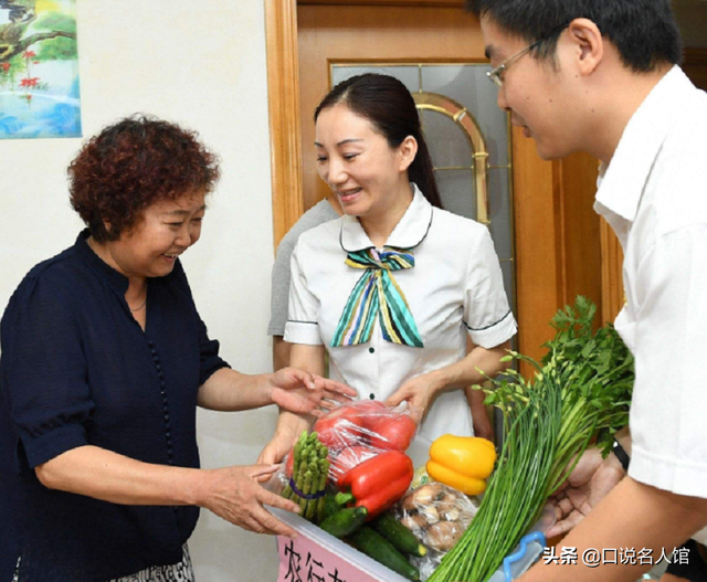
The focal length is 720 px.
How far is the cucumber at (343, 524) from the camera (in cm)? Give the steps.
Opposite edges: (326, 532), (365, 508)
Actual size ≈ 6.5 cm
Size in pixels = sqrt((365 - 326)^2 + (532 - 508)^2) = 46 px
Depth = focal length * actual size / size in pixels = 720 * 6.5 / 46 = 101.7 cm
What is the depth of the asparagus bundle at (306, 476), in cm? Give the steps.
Opposite edges: (315, 432), (301, 515)
Actual size ≈ 12.7 cm
Size in pixels = sqrt((315 - 301)^2 + (515 - 432)^2) = 84 px
Depth = focal length * actual size / size in pixels = 720 * 12.7 / 84 = 108.9 cm
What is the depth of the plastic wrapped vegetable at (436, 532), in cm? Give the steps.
Opposite edges: (465, 494), (410, 562)
Actual size ≈ 12.9 cm
Size in pixels = sqrt((465 - 410)^2 + (562 - 494)^2) = 87 px
Depth = focal length * actual size / size in pixels = 720 * 12.9 / 87 = 106.8 cm
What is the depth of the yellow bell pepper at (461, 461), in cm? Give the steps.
Opposite edges: (426, 464), (495, 464)
Actual size ≈ 10.6 cm
Size in pixels = 495 - 426 = 69 px
Depth = focal length * actual size / size in pixels = 720 * 10.6 / 69 = 110.6 cm
